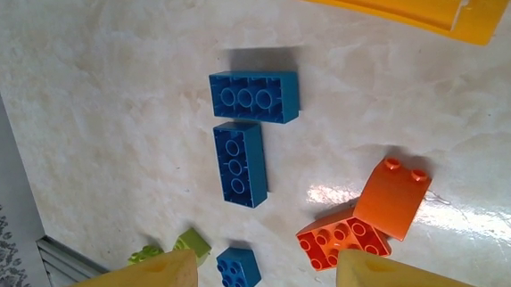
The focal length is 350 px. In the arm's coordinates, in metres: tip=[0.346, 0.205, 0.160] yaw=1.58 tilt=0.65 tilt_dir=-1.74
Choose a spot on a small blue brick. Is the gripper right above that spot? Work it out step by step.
Small blue brick: pixel (259, 96)
Where the gripper would land: (416, 126)
Offset right in the picture ~ -0.098 m
Offset up in the picture ~ 0.009 m
Picture right, in the arm's axes = (cos(yaw), sin(yaw)) = (cos(1.58), sin(1.58)) = (-0.009, 1.000)
Picture up, in the arm's axes = (-sin(yaw), cos(yaw)) = (-1.000, -0.009)
Move = offset right * picture right + offset up * picture up = -0.098 * (-0.009, 1.000) + 0.009 * (-1.000, -0.009) = (-0.008, -0.098) m
Goal = tip + move = (0.346, 0.205) + (-0.008, -0.098) = (0.338, 0.107) m
Distance to move = sqrt((-0.008)**2 + (-0.098)**2) = 0.098 m
Lined up (within 0.02 m)? 0.098 >= 0.02, so no
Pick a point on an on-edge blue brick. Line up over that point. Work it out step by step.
On-edge blue brick: pixel (238, 139)
Where the gripper would land: (416, 126)
Offset right in the picture ~ -0.121 m
Offset up in the picture ~ -0.029 m
Picture right, in the arm's axes = (cos(yaw), sin(yaw)) = (cos(1.58), sin(1.58)) = (-0.009, 1.000)
Picture up, in the arm's axes = (-sin(yaw), cos(yaw)) = (-1.000, -0.009)
Move = offset right * picture right + offset up * picture up = -0.121 * (-0.009, 1.000) + (-0.029) * (-1.000, -0.009) = (0.030, -0.121) m
Goal = tip + move = (0.346, 0.205) + (0.030, -0.121) = (0.376, 0.084) m
Distance to move = sqrt(0.030**2 + (-0.121)**2) = 0.125 m
Lined up before the move (within 0.02 m)? 0.125 >= 0.02, so no
